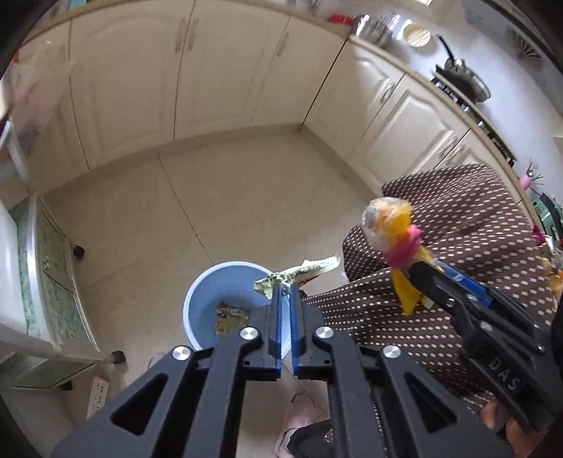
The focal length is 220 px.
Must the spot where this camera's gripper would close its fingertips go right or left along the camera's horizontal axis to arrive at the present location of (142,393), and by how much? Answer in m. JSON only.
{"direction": "left", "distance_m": 0.044}

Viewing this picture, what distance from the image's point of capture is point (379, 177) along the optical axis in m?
1.100

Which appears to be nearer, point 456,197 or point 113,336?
point 456,197

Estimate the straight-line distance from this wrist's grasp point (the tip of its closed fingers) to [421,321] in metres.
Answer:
0.215

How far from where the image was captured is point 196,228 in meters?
0.771

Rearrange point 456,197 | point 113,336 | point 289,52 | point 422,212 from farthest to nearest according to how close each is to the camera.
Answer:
point 289,52
point 113,336
point 422,212
point 456,197

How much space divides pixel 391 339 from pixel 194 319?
39.6 cm

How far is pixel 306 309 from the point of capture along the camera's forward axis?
0.318 feet

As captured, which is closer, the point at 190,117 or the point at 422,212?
the point at 422,212

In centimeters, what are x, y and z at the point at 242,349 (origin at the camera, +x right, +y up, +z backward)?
(-1.5, -4.2, -7.2)

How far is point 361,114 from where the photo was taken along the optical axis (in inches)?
39.59

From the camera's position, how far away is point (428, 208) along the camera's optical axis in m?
0.295

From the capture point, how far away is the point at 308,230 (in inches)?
37.55

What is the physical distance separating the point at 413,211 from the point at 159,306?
722 mm

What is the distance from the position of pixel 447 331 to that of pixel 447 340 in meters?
0.011

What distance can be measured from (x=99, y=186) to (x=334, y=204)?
1161 millimetres

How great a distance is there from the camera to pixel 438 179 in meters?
0.373

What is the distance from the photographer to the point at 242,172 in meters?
1.004

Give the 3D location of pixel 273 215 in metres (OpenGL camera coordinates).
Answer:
(-0.043, 0.089, -0.932)

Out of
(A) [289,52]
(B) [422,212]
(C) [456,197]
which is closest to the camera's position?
(C) [456,197]

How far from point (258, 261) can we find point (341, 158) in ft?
2.789

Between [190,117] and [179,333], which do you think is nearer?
[179,333]

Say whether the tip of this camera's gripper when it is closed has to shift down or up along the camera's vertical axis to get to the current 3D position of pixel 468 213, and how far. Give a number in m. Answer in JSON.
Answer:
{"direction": "up", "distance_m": 0.066}

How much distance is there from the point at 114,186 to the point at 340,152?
1.238 metres

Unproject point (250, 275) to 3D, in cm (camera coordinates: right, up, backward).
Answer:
(-7.7, -9.4, -50.6)

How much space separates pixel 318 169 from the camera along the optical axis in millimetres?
1227

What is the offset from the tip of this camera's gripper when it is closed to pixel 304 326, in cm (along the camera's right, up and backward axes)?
(0.9, -0.3, 4.7)
